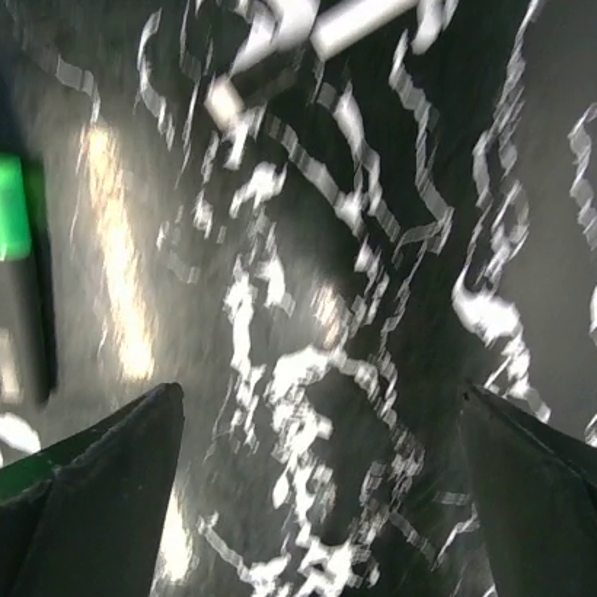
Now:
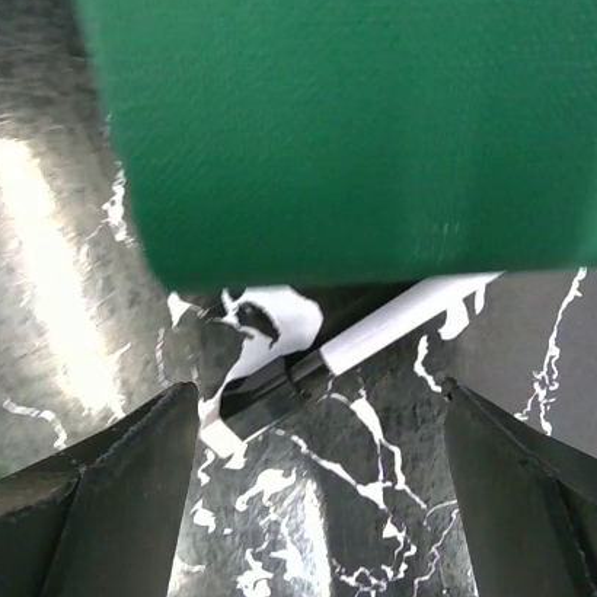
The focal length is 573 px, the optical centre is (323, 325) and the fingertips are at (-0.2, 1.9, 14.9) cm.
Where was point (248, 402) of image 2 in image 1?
[251, 89]
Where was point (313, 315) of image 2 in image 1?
out of view
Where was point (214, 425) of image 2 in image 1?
[220, 93]
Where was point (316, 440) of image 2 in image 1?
[306, 131]
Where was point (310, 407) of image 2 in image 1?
[302, 108]
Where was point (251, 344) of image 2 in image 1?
[257, 29]
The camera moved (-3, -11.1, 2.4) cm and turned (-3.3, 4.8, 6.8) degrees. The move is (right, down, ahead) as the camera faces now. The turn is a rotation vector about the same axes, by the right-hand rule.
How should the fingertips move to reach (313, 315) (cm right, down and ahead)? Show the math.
Match in image 1: out of view, so can't triangulate
Depth by eye ≈ 15.6 cm
Right of the camera = (x − centre x) × depth ÷ focal length = (313 − 323) × 15.6 ÷ 573 = -0.3 cm
Down from the camera = (y − centre y) × depth ÷ focal length = (315 − 325) × 15.6 ÷ 573 = -0.3 cm
From the fingertips = (right, down, depth) − fingertips = (-0.3, -0.3, 15.6) − (-0.2, 1.9, 14.9) = (-0.1, -2.2, 0.7) cm
Between the fingers? no
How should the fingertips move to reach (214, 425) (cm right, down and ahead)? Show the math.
Match in image 1: (220, 93)
Lens distortion: small
Corrected for the turn = (220, 93) rotated by (3.3, -4.8, -6.8) degrees = (136, 66)
Parallax in y = 66 − 425 = -359 px
Pixels from centre = 66 − 325 = -259 px
Depth = (focal length × move down − pixels from centre × move ahead) ÷ parallax = (573 × (-11.1) − (-259) × 2.4) ÷ (-359) = (-6360.3 − (-621.6)) ÷ (-359) = -5738.7 ÷ (-359) = 16.0 cm
Right of the camera = (x − centre x) × depth ÷ focal length = (214 − 323) × 16.0 ÷ 573 = -3.0 cm
Down from the camera = (y − centre y) × depth ÷ focal length = (425 − 325) × 16.0 ÷ 573 = 2.8 cm
From the fingertips = (right, down, depth) − fingertips = (-3.0, 2.8, 16.0) − (-0.2, 1.9, 14.9) = (-2.8, 0.9, 1.1) cm
Between the fingers? maybe
